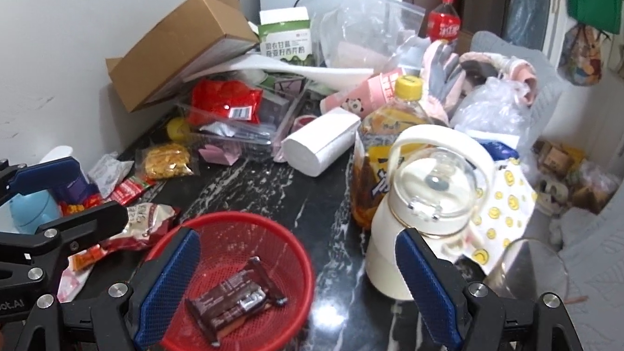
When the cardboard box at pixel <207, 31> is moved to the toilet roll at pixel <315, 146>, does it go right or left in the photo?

Right.

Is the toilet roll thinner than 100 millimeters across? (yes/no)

Yes.

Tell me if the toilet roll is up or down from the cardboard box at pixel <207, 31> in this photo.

Down.

